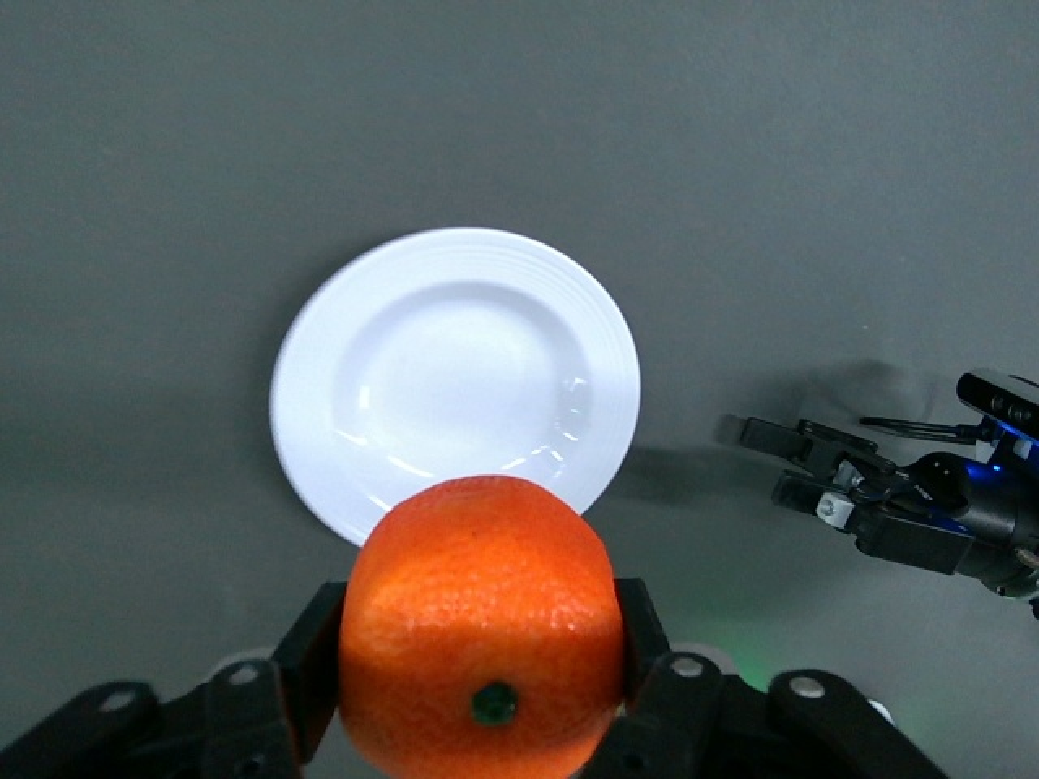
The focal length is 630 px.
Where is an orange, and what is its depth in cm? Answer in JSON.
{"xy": [481, 636], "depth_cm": 11.7}
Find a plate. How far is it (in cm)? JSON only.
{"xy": [463, 352], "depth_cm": 39.1}
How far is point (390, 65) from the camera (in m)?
0.33
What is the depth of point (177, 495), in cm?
39.5
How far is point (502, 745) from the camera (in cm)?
11.9
